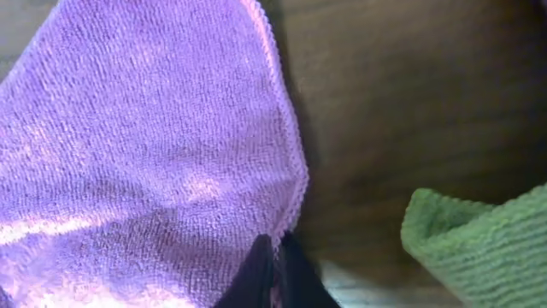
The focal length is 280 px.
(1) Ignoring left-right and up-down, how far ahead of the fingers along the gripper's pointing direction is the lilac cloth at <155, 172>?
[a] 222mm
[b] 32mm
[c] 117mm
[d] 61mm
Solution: [b] 32mm
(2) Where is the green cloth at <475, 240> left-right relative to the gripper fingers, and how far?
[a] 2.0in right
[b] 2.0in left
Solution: [a] 2.0in right
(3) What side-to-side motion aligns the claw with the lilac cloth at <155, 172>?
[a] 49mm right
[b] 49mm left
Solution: [b] 49mm left
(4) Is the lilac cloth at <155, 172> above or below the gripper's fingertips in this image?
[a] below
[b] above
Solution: [b] above
